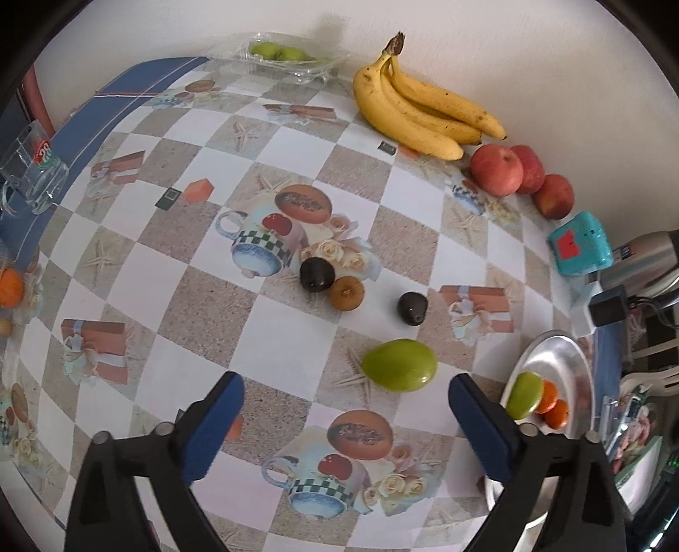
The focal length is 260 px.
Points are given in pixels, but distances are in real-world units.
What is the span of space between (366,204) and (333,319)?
0.114m

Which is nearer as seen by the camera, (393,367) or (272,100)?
(393,367)

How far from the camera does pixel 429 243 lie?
239 mm

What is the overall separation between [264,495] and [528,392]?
9.58 inches

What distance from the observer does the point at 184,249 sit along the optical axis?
18.8 centimetres

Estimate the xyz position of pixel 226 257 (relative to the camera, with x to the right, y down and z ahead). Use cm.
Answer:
(-9.5, -3.3, 19.5)

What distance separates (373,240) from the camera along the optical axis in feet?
0.746

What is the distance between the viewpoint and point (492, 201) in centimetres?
28.9

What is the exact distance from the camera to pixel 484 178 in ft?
0.884

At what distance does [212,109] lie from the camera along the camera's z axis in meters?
0.231

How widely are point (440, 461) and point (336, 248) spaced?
8.22 inches

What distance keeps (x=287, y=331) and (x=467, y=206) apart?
24.4 centimetres

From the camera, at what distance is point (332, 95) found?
0.944 feet

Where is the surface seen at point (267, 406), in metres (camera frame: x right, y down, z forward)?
(-0.055, 0.077, 0.171)

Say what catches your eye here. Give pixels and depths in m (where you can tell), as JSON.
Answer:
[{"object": "green fruit", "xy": [400, 365], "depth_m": 0.170}, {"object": "clear tray", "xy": [280, 57]}]

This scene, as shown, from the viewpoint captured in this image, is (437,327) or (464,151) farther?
(464,151)

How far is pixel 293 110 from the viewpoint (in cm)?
25.8
